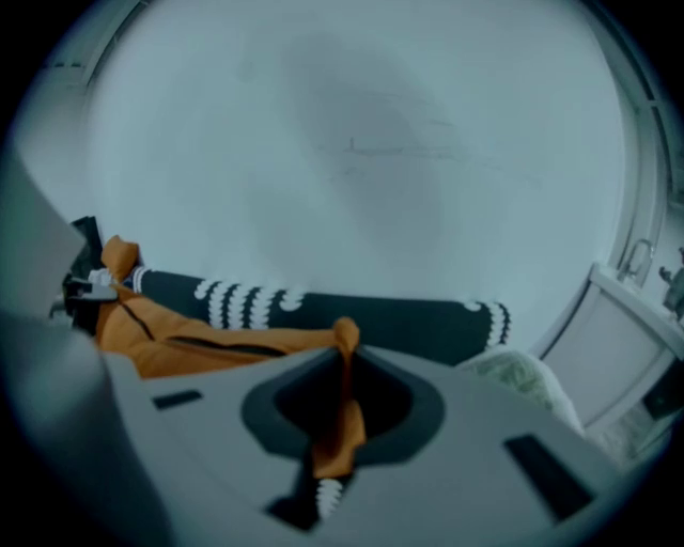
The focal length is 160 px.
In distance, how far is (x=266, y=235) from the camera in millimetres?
320

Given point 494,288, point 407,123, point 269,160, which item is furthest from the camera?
point 494,288

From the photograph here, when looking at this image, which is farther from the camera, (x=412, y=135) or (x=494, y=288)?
(x=494, y=288)

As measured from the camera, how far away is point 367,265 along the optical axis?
1.054 feet

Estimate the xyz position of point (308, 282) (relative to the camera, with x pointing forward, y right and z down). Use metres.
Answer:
(0.352, -0.087, 0.033)

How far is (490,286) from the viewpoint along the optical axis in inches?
12.10

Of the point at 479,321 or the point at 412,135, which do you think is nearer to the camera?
the point at 412,135

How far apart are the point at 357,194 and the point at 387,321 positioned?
0.245 meters

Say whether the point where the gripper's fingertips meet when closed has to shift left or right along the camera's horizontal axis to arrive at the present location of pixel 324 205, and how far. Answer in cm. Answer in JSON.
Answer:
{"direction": "left", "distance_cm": 3.6}

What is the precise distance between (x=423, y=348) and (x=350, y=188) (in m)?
0.336

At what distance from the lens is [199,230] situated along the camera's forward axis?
0.333 m

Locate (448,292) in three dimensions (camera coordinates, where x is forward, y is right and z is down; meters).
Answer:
(0.323, 0.225, 0.055)

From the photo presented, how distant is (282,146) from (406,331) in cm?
42.7

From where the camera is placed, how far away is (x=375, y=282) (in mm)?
333

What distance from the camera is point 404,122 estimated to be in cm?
21.2

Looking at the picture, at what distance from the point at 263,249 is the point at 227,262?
12.8cm

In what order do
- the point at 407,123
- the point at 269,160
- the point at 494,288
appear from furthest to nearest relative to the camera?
1. the point at 494,288
2. the point at 269,160
3. the point at 407,123

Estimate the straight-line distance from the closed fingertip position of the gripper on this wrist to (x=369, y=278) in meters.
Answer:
0.233

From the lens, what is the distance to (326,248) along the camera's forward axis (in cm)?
31.7

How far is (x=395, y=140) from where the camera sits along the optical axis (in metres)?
0.227

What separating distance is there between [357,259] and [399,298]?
0.128 meters

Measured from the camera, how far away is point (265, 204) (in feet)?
0.966

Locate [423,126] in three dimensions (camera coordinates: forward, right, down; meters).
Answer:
(0.210, 0.133, -0.246)

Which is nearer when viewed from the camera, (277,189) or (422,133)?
(422,133)

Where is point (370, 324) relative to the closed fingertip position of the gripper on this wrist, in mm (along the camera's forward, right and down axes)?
(195, 52, 57)

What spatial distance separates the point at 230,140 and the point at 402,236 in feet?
1.365

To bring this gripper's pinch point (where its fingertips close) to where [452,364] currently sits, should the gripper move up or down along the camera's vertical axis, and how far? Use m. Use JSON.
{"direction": "down", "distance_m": 0.154}
